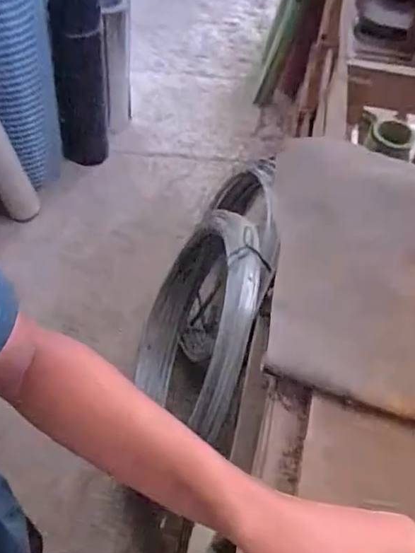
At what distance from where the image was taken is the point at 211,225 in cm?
124.4

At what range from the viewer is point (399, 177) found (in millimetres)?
687

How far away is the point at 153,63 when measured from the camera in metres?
2.579

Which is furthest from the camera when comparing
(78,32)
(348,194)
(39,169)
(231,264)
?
(39,169)

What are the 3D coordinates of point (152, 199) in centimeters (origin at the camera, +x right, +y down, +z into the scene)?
(-22.0, -30.0, 199.5)

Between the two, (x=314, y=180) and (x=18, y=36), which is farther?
(x=18, y=36)

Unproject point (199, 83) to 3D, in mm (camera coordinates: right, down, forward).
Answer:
(-43, -908, 2435)

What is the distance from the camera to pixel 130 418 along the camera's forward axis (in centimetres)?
34.8

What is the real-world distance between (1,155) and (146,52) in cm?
130.5

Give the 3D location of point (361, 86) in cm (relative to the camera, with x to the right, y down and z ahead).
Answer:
(37.4, -46.6, 130.7)

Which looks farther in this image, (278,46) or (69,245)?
(278,46)

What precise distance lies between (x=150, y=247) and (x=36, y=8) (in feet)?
2.987

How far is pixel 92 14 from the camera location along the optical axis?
5.469 ft

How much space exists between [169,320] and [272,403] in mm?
1012

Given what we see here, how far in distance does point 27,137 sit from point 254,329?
131.7 centimetres

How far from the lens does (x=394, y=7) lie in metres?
1.595

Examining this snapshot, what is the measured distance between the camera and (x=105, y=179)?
204.1cm

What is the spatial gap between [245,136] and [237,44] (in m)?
0.584

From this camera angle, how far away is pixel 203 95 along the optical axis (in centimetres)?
237.7

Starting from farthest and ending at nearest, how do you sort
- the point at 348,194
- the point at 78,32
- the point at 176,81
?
the point at 176,81, the point at 78,32, the point at 348,194

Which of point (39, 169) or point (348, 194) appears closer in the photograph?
point (348, 194)

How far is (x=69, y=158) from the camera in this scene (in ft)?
6.877

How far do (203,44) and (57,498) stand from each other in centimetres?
218.4
